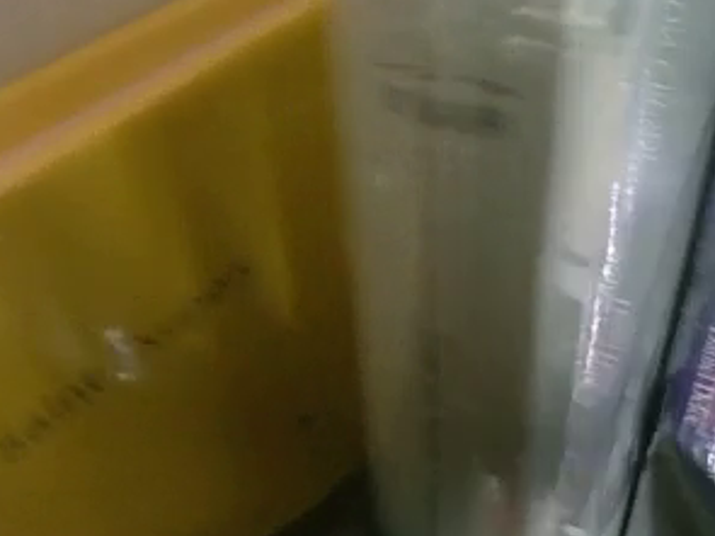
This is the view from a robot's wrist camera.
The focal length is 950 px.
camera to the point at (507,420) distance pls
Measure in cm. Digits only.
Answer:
10.3
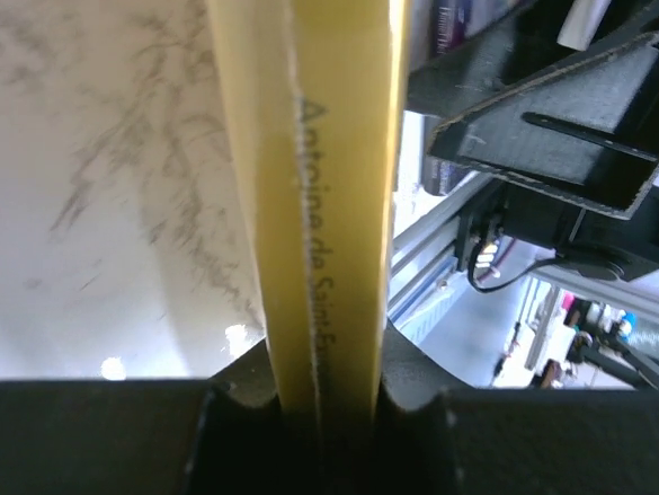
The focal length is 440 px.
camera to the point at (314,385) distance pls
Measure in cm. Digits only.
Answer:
7.0
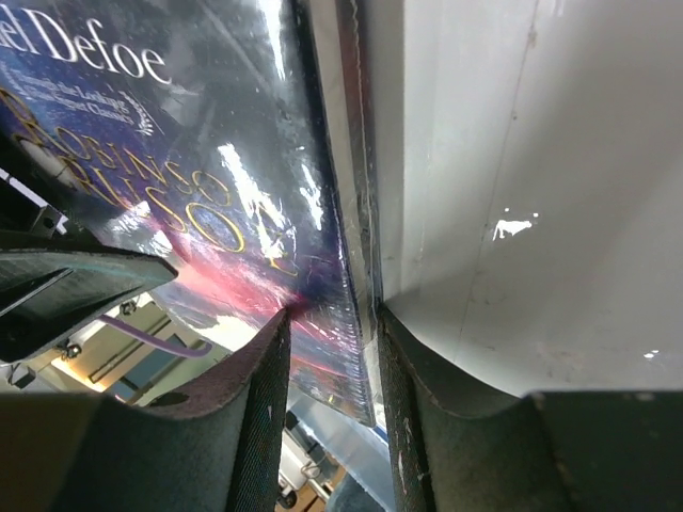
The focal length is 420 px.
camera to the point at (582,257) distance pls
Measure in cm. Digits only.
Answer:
7.0
